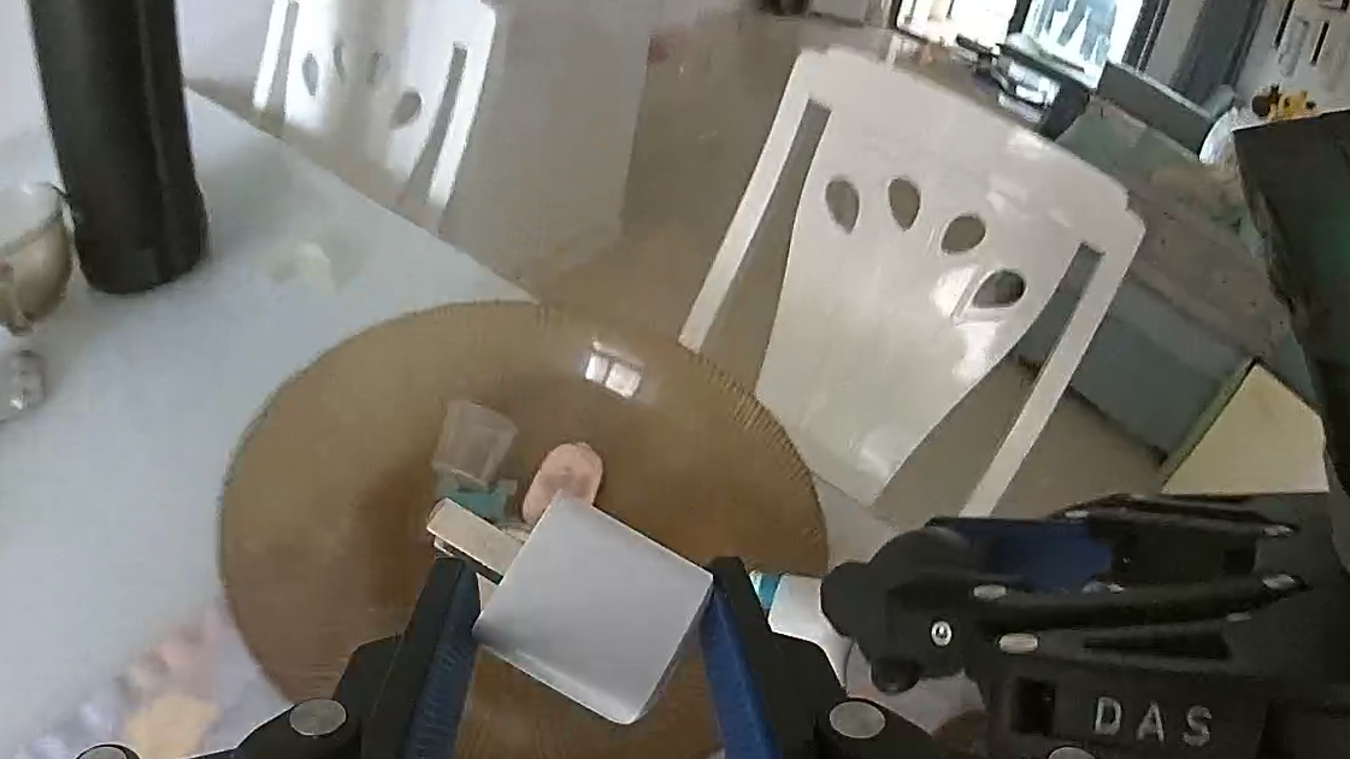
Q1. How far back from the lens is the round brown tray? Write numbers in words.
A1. thirty-five centimetres

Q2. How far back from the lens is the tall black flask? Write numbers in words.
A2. thirty-six centimetres

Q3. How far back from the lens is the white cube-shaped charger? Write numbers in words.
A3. eleven centimetres

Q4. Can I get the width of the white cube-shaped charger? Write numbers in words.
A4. three centimetres

